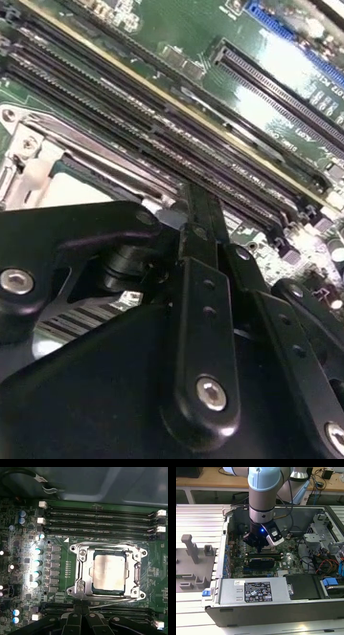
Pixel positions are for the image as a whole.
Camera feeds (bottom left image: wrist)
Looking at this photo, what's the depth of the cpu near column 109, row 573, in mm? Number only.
179
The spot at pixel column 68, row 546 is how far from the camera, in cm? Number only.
18.3
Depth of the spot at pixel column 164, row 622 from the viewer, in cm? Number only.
19.0
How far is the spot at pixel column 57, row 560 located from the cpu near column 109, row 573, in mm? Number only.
69
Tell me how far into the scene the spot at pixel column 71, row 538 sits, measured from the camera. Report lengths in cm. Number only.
18.5
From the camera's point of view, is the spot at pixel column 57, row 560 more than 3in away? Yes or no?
Yes.
